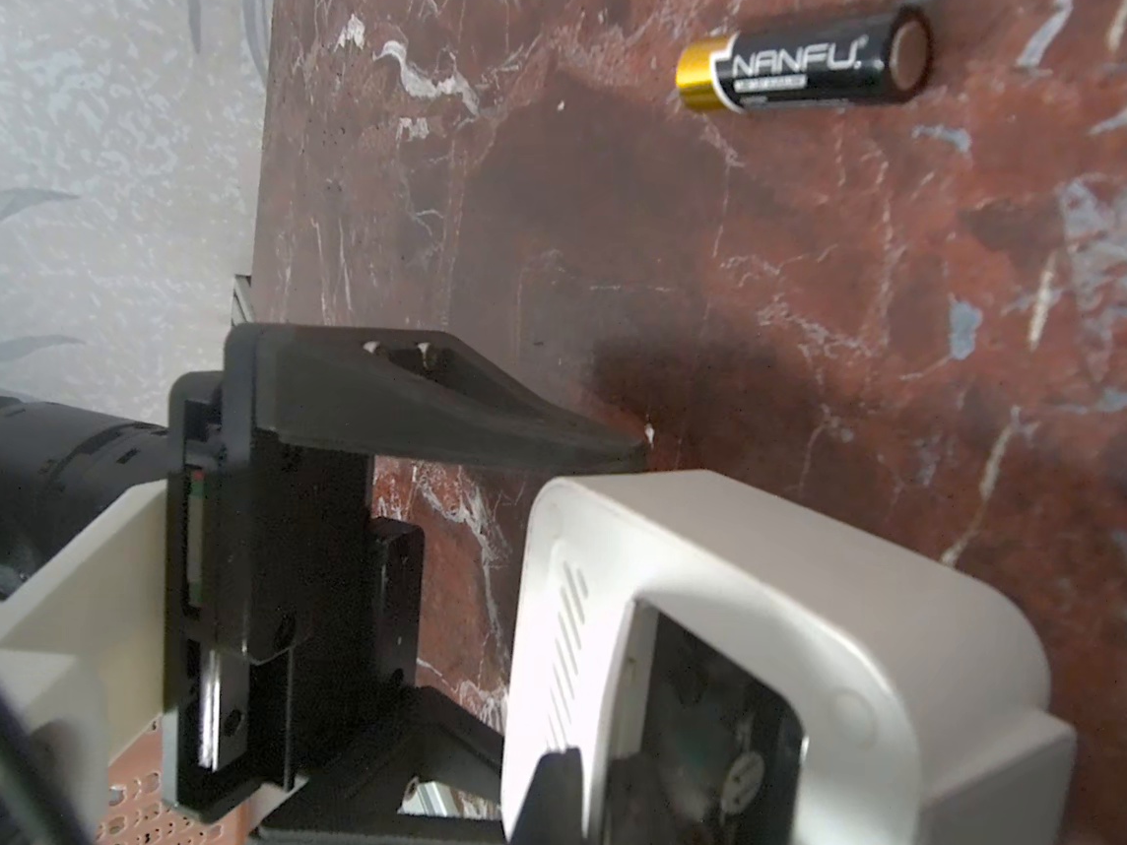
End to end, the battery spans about 2 inches.
